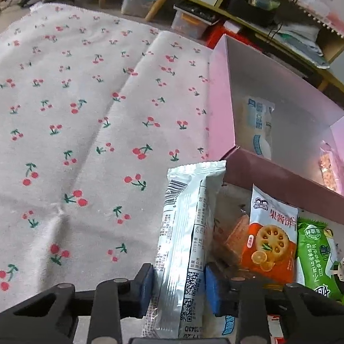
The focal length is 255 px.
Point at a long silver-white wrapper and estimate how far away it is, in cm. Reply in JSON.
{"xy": [187, 244], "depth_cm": 13.3}
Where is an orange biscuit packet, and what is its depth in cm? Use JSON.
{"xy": [270, 247], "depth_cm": 17.4}
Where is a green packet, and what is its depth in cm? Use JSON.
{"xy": [316, 255], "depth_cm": 17.6}
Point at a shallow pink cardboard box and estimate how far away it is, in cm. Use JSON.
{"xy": [299, 182], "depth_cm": 20.8}
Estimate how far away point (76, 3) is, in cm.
77.8
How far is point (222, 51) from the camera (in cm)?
24.9
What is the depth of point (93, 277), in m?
0.154
